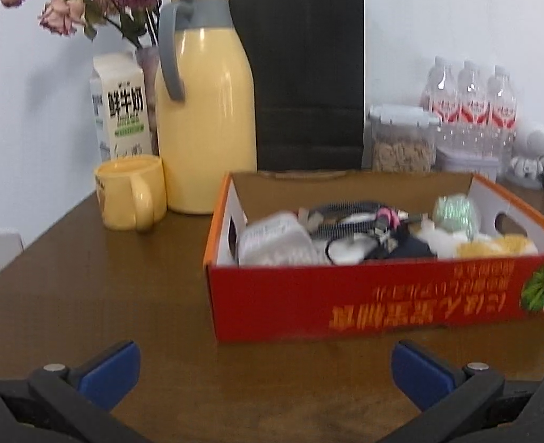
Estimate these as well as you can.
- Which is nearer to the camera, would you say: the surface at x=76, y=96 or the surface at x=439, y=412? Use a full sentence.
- Between the surface at x=76, y=96 and the surface at x=439, y=412, the one that comes first in depth is the surface at x=439, y=412.
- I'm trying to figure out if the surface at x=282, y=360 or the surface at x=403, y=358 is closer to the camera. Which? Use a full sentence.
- Comparing how far the surface at x=282, y=360 and the surface at x=403, y=358 are from the camera, the nearer is the surface at x=403, y=358.
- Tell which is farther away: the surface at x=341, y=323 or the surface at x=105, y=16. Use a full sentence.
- Looking at the surface at x=341, y=323 and the surface at x=105, y=16, the one further back is the surface at x=105, y=16.
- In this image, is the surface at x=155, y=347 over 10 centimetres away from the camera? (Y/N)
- Y.
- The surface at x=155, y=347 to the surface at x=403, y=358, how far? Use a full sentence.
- In the real scene, the surface at x=155, y=347 and the surface at x=403, y=358 are separated by 22.0 centimetres, point to point.
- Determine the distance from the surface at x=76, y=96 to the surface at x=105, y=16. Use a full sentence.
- Going straight from the surface at x=76, y=96 to the surface at x=105, y=16 covers 25.7 centimetres.
